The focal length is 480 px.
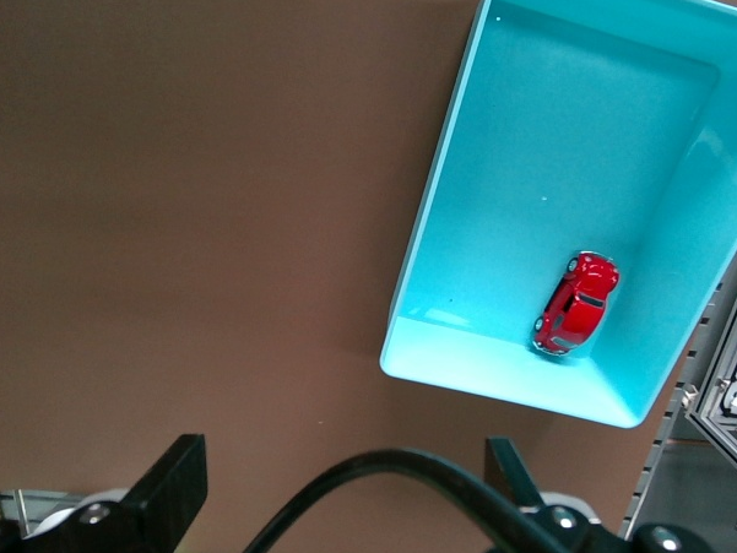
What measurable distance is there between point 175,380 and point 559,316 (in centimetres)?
38.7

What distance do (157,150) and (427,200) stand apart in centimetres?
24.0

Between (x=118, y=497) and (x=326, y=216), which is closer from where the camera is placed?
(x=326, y=216)

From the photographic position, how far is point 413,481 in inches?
20.71

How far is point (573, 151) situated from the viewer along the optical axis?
404 millimetres

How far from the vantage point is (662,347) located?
384mm

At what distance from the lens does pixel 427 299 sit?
458 millimetres

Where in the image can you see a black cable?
(381, 462)

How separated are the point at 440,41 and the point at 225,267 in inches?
10.72

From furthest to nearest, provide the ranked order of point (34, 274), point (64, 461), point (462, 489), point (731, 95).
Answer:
point (64, 461) → point (34, 274) → point (731, 95) → point (462, 489)

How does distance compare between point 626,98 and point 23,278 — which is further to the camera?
point 23,278

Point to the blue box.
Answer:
(451, 212)

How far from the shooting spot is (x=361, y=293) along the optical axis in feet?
1.485

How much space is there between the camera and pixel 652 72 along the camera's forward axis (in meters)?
0.380

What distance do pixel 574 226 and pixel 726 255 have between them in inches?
4.73

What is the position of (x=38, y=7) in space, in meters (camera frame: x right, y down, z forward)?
(-0.256, -0.209, 0.372)

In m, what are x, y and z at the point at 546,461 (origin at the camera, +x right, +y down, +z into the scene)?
(0.196, 0.204, 0.516)

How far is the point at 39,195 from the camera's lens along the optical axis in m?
0.426

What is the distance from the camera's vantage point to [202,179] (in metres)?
0.418
